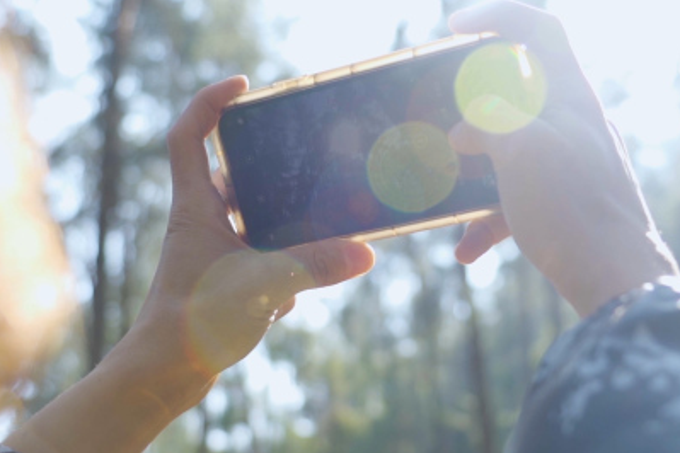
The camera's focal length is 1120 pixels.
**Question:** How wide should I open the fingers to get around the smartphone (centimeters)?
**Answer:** 7.7cm

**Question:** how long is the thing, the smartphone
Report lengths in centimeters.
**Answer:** 14.5cm

